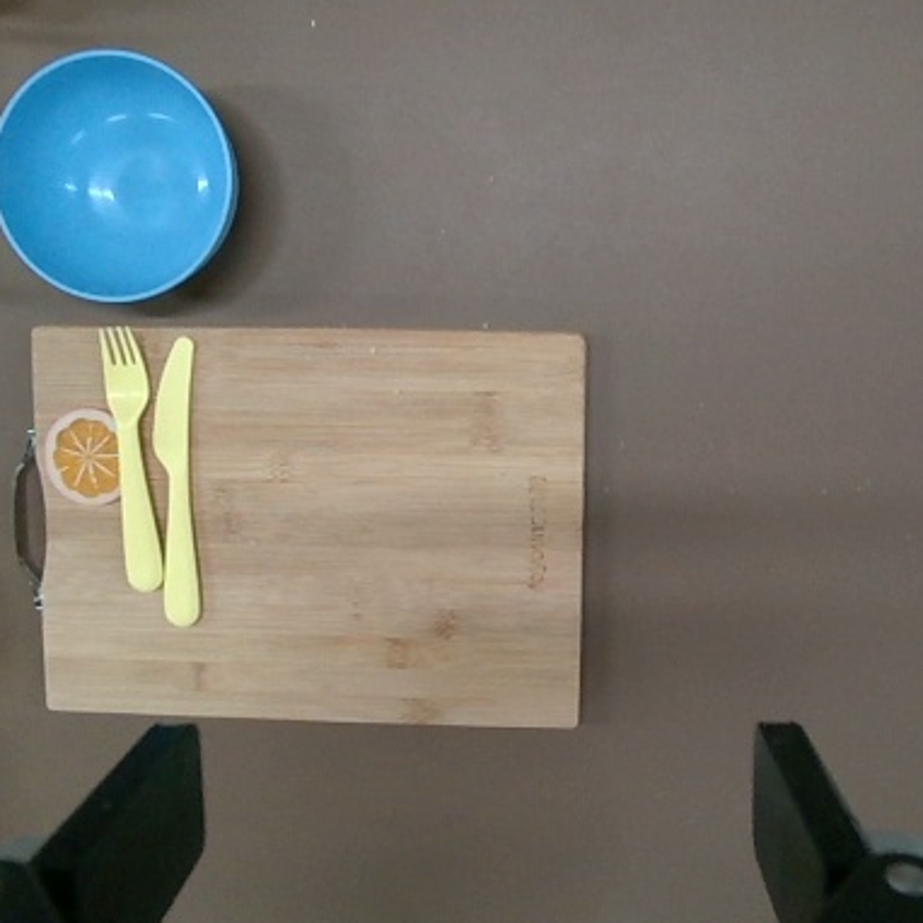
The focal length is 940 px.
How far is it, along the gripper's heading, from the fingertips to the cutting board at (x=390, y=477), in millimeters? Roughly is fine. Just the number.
390

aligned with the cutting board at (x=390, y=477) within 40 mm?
No

